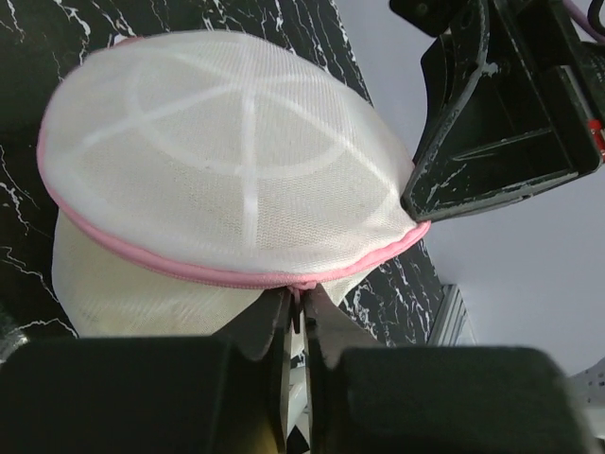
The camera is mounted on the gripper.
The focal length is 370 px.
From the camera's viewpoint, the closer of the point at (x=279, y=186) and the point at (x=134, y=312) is the point at (x=279, y=186).
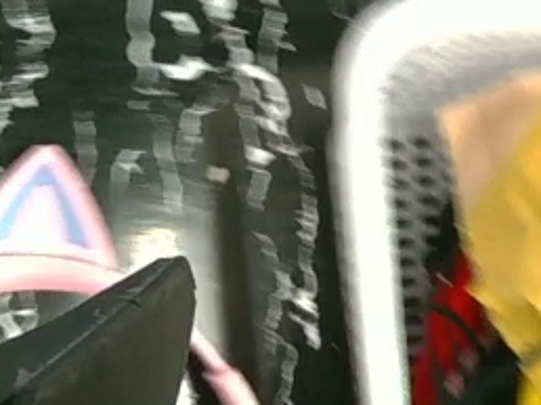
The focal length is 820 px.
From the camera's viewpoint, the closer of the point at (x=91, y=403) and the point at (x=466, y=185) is the point at (x=91, y=403).
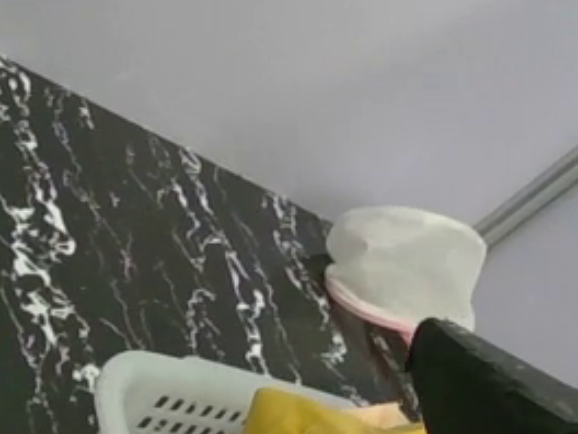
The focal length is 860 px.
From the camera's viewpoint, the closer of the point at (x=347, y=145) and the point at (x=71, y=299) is the point at (x=71, y=299).
